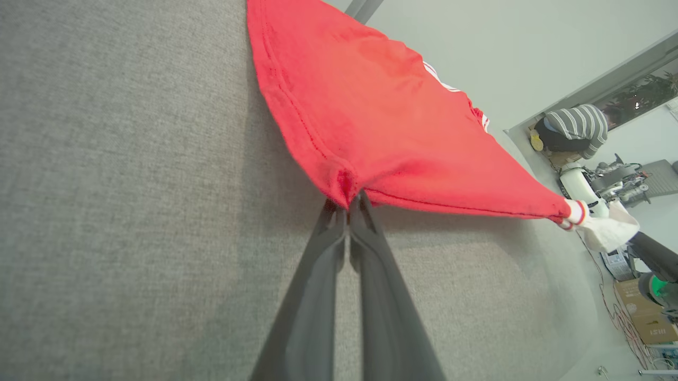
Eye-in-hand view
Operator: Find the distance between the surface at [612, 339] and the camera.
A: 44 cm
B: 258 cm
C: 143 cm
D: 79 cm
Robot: C
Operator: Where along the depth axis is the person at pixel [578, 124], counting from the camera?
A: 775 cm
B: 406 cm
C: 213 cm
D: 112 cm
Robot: C
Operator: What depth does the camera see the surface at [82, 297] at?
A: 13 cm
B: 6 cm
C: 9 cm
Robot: C
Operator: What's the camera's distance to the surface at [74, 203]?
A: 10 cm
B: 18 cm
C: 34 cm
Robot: A
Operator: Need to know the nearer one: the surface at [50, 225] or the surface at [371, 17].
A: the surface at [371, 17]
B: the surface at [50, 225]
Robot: B
